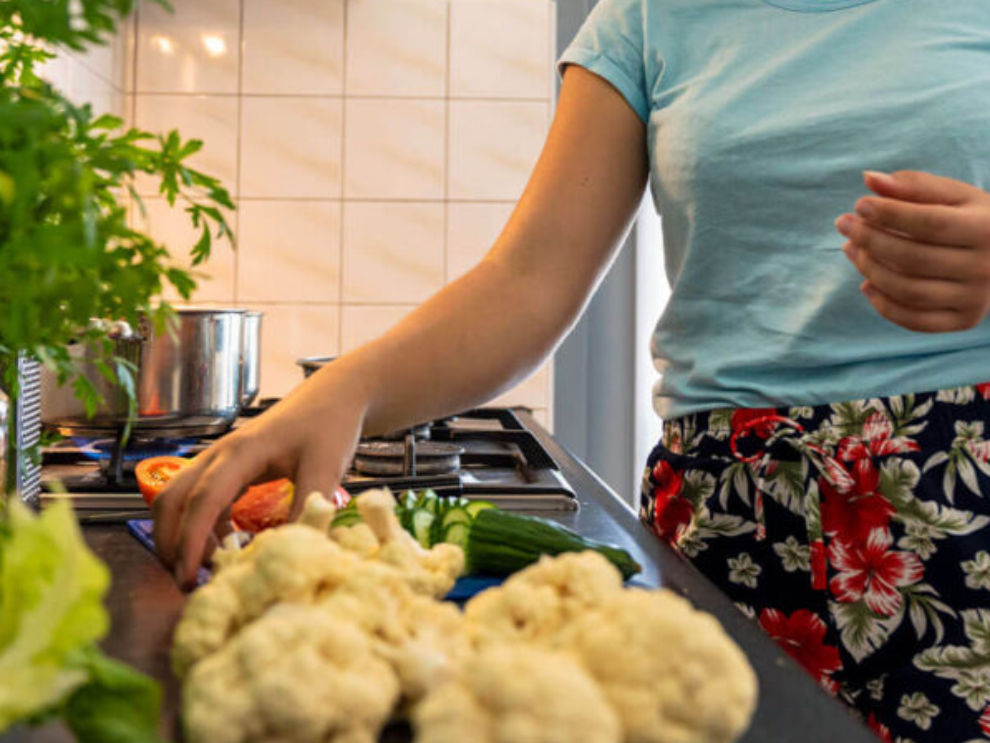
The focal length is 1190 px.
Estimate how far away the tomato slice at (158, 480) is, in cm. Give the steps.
Opposite edges: (186, 458), (147, 504)
Real span ≈ 5.0 cm
Apparent span = sqrt((186 - 147)^2 + (504 - 458)^2) = 60 px
Distance from the camera = focal length * real span / apparent span = 1190 * 5.0 / 60 = 99.2 cm
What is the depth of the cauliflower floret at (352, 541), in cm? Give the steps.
Opposite edges: (331, 529), (378, 554)
Real span ≈ 2.6 cm
Apparent span = sqrt((378 - 331)^2 + (554 - 529)^2) = 53 px
Distance from the camera = focal length * real span / apparent span = 1190 * 2.6 / 53 = 58.4 cm
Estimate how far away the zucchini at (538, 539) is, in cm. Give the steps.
Opposite edges: (465, 550), (637, 562)
Real span ≈ 10.1 cm
Apparent span = sqrt((637 - 465)^2 + (562 - 550)^2) = 172 px
Distance from the camera = focal length * real span / apparent span = 1190 * 10.1 / 172 = 69.9 cm
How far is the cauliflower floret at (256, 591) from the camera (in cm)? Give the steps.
Opposite edges: (172, 668), (358, 559)
Real span ≈ 8.7 cm
Apparent span = sqrt((358 - 172)^2 + (668 - 559)^2) = 216 px
Distance from the camera = focal length * real span / apparent span = 1190 * 8.7 / 216 = 47.9 cm
